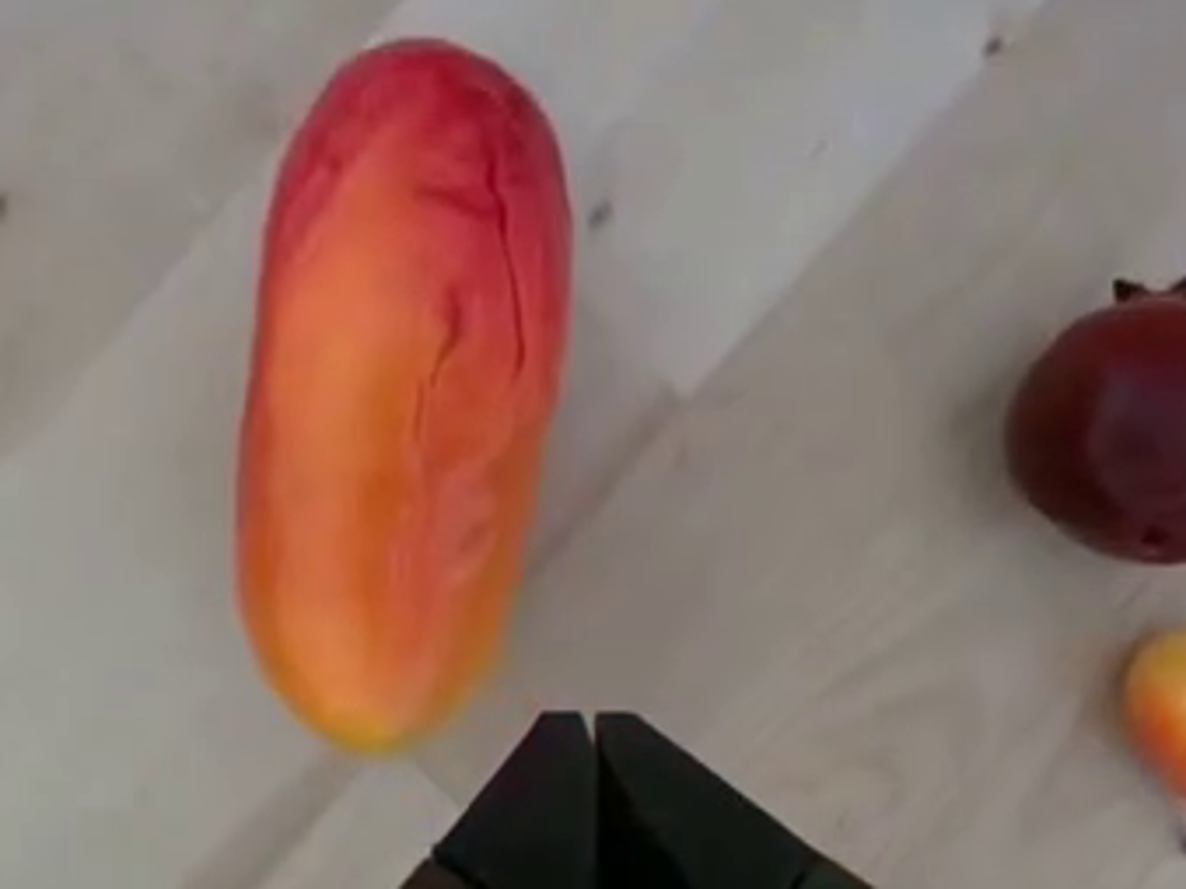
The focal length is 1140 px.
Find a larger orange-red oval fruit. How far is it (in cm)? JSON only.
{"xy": [418, 215], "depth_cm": 17.2}
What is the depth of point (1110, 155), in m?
0.229
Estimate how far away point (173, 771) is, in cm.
23.0
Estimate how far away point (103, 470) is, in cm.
22.4
